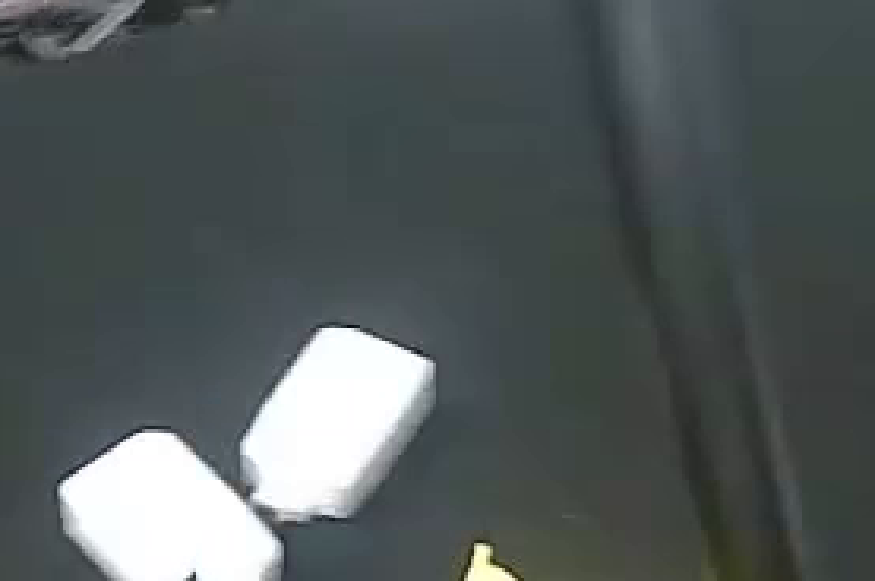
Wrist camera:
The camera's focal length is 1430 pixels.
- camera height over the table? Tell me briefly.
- The lens's height over the table is 30.6 cm.
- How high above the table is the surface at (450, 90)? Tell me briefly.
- Measured up from the table, the surface at (450, 90) is at 0.0 cm.
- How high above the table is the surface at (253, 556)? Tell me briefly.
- Relative to the table, the height of the surface at (253, 556) is 1.8 cm.
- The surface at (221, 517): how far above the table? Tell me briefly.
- The surface at (221, 517) is 1.9 cm above the table.
